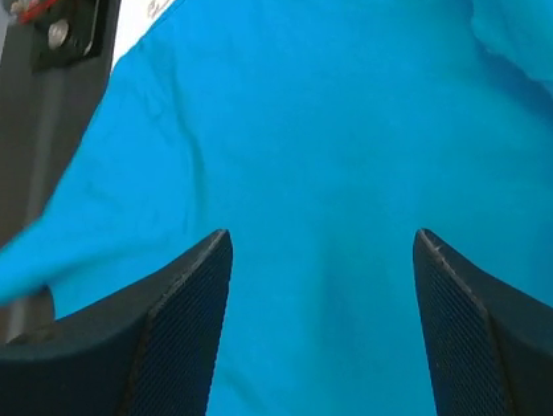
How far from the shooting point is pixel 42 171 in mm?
378

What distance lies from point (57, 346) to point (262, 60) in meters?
0.243

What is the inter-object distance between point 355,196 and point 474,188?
0.183 feet

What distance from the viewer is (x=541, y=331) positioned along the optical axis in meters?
0.076

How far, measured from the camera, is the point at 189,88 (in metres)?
0.316

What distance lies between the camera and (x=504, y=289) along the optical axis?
9.7 cm

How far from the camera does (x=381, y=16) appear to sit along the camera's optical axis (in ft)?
0.845

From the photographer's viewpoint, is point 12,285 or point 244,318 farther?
point 12,285

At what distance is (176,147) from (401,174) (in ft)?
0.458

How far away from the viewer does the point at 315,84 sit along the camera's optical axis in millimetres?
271

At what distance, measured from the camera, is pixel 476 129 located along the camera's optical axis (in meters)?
0.222

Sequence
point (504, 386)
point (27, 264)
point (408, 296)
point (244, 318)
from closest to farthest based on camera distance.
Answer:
1. point (504, 386)
2. point (408, 296)
3. point (244, 318)
4. point (27, 264)

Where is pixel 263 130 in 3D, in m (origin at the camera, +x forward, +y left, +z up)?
(0.282, 0.006, 0.042)

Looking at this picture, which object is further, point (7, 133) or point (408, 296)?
point (7, 133)

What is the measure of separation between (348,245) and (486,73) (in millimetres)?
101

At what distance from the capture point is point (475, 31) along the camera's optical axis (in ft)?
0.617

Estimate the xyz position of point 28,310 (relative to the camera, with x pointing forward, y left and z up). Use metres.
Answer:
(0.355, 0.159, -0.066)

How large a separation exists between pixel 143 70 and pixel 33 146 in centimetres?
11.1

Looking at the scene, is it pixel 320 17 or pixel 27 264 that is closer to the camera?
pixel 320 17

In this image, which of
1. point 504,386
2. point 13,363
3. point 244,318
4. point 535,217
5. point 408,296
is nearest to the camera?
point 13,363

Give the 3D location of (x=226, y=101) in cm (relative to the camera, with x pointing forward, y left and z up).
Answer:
(29.9, 2.8, 6.1)

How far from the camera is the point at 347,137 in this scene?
0.838ft

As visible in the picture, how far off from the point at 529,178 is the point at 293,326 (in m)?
0.127
